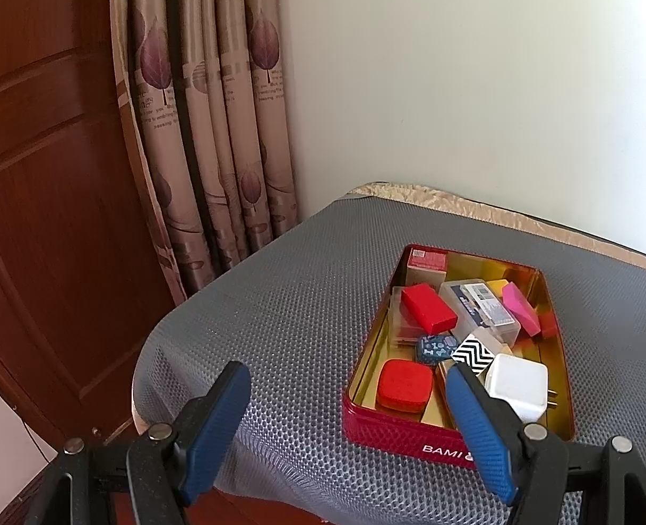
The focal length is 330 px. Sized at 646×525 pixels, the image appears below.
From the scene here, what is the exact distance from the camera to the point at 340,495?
22.2 cm

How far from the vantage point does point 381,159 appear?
776 millimetres

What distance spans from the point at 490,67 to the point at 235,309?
0.64 m

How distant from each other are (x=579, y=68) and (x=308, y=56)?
0.66 m

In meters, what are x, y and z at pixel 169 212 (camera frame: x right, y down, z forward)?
(-0.355, -0.116, 0.687)

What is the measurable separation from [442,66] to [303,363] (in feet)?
2.11

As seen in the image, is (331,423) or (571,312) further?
(571,312)

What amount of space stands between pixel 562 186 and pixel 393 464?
2.004ft

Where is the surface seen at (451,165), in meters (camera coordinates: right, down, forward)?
(0.285, -0.220, 0.667)

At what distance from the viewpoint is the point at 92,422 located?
0.70m

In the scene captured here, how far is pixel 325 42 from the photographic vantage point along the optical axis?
2.307 feet

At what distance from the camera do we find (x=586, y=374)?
251 millimetres

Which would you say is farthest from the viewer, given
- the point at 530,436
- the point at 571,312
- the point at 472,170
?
the point at 472,170

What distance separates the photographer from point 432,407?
0.26 meters

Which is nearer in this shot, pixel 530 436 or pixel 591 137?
pixel 530 436

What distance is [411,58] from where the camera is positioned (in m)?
0.61

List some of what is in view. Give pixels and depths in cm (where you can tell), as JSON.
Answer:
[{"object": "red rounded case", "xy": [404, 385], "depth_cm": 26.3}, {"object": "white charger", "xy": [518, 385], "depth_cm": 20.3}, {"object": "clear plastic box", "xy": [483, 310]}, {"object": "red box", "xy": [429, 305], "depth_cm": 31.6}, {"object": "grey honeycomb mat", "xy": [274, 313], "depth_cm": 38.7}, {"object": "zigzag-patterned box", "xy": [474, 355]}]

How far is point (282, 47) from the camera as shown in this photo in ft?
2.57
